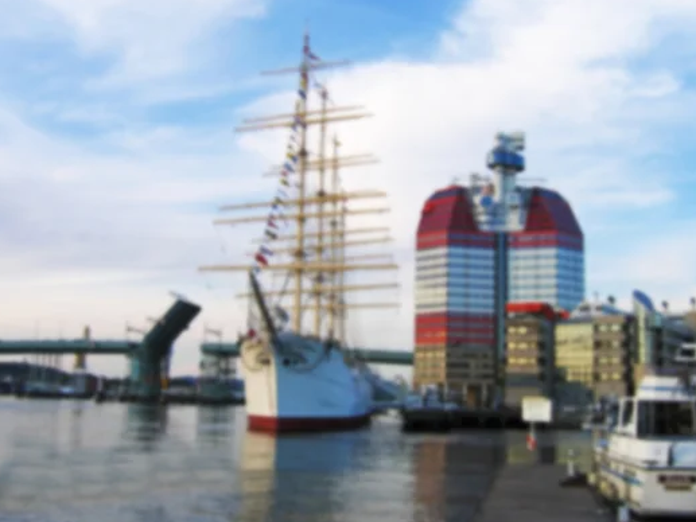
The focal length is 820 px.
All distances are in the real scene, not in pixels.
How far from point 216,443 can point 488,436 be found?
24791mm

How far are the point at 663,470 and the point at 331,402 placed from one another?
56165 millimetres

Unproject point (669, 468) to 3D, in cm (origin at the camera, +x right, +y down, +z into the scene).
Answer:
(743, 481, 1874)

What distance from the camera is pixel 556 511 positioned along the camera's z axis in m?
22.0

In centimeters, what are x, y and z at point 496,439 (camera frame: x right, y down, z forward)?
(1200, 1447, 6617)

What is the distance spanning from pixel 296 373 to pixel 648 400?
49.6 m

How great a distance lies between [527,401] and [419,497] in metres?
24.4

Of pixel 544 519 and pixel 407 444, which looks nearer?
pixel 544 519

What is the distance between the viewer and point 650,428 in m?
20.1

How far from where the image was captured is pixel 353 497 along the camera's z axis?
27.9 meters

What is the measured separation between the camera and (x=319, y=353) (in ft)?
233

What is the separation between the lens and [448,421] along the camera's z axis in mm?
79113

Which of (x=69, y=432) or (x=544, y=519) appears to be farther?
(x=69, y=432)

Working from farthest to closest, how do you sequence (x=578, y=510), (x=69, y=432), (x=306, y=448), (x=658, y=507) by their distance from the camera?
(x=69, y=432) → (x=306, y=448) → (x=578, y=510) → (x=658, y=507)

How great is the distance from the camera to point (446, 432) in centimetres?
7713

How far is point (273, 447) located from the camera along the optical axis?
52.5 meters

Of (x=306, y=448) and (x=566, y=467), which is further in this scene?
(x=306, y=448)

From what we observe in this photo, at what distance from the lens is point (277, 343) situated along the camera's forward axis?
6795 centimetres

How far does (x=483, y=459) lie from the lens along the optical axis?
144 ft

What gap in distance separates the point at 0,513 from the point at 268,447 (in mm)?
29441

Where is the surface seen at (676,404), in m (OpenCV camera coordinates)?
(8.18, 3.58, 20.22)

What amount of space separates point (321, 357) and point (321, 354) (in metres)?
0.28

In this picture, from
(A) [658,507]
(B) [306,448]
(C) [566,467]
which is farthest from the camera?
(B) [306,448]
